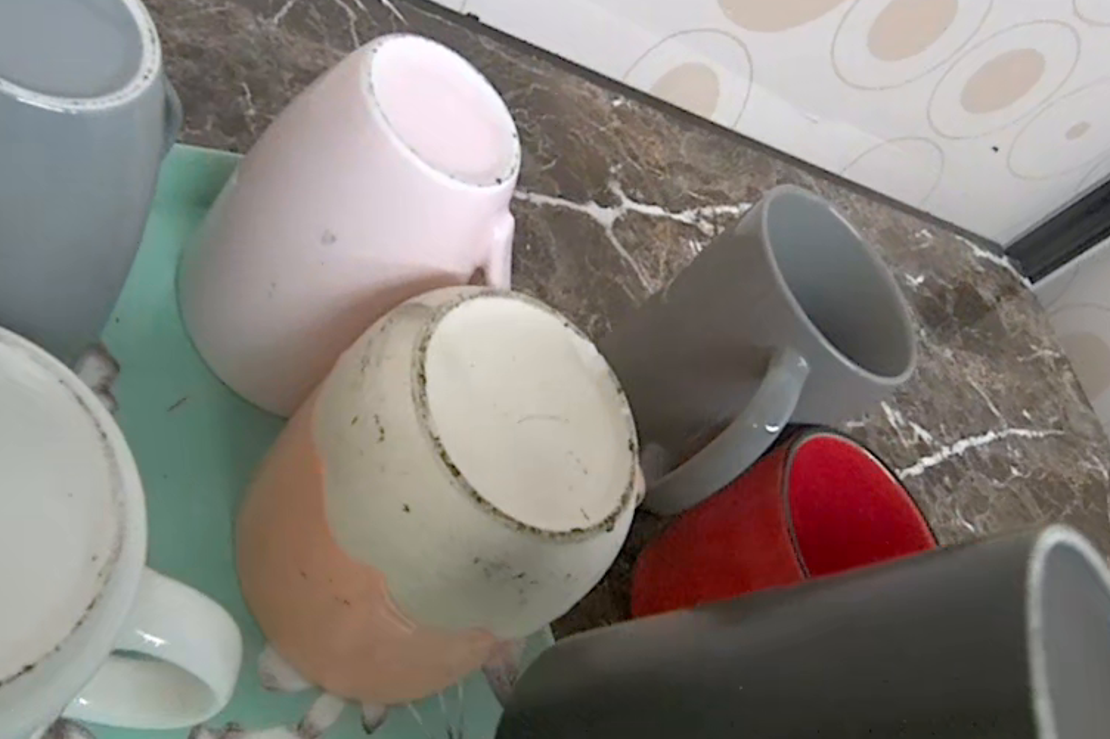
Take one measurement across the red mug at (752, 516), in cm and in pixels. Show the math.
True size: about 9.5 cm
Opposite edges: (652, 540), (899, 482)
Apparent size = sqrt((899 - 652)^2 + (540 - 482)^2) = 254 px
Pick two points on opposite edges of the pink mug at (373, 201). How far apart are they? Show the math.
True size: about 11.9 cm
Opposite edges: (182, 313), (511, 121)
Apparent size = sqrt((511 - 182)^2 + (313 - 121)^2) = 381 px
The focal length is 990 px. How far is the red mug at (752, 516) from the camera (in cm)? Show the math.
Distance = focal length * true size / apparent size = 990 * 9.5 / 254 = 37.0 cm
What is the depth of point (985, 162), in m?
0.783
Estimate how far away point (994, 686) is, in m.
0.129
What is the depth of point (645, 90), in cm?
63.2
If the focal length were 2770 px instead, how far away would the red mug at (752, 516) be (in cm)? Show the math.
Distance = focal length * true size / apparent size = 2770 * 9.5 / 254 = 103.6 cm
